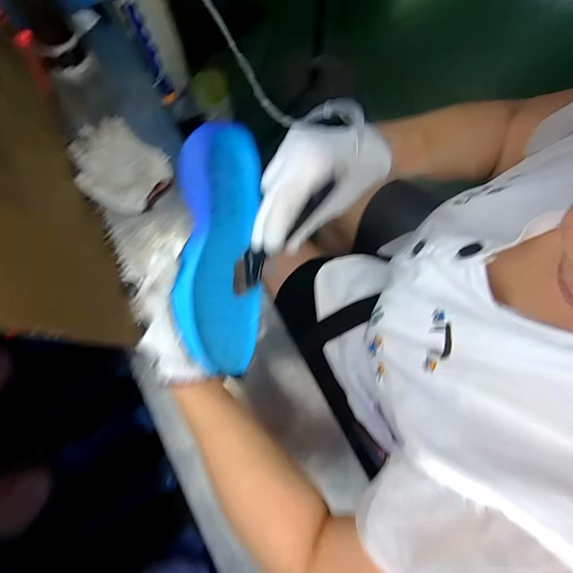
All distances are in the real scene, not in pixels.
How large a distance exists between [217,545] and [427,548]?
43.3 cm

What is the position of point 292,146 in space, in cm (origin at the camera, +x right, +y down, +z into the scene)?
(0.5, -11.9, 28.4)

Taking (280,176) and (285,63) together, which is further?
(285,63)

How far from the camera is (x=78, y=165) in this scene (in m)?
0.618

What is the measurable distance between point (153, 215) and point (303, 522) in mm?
534

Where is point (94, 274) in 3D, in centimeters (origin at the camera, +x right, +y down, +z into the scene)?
(-31.0, -1.9, 54.1)

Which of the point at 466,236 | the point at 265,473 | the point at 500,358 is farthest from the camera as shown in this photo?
the point at 265,473

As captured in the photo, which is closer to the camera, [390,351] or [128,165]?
[390,351]

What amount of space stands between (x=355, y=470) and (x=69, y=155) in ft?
2.427

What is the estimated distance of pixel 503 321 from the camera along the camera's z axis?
209mm

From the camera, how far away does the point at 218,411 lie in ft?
0.988

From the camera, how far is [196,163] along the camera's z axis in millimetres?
320

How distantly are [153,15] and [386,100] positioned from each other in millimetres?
1974

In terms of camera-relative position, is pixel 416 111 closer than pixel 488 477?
No

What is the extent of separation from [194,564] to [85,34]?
100.0 centimetres

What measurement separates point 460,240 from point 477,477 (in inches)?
6.52

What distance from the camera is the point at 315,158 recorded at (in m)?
0.266

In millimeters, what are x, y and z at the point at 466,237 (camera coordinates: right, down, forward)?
(140, -38, 262)

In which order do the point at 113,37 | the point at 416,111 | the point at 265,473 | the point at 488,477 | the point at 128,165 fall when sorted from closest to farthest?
the point at 488,477
the point at 265,473
the point at 128,165
the point at 113,37
the point at 416,111

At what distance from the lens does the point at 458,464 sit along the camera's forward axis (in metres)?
0.183

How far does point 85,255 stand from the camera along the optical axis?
21.53 inches

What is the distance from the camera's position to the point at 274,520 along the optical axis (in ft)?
0.906

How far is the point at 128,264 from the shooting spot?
0.587 m
